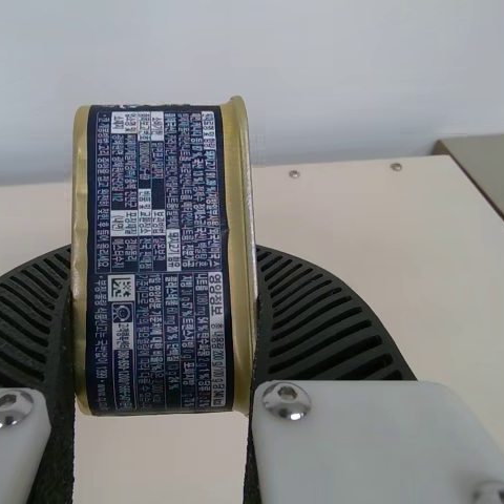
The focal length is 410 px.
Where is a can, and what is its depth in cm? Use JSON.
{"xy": [164, 259], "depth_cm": 10.1}
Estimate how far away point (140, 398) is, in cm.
9.8
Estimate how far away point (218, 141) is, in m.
0.107
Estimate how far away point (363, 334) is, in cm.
8.4
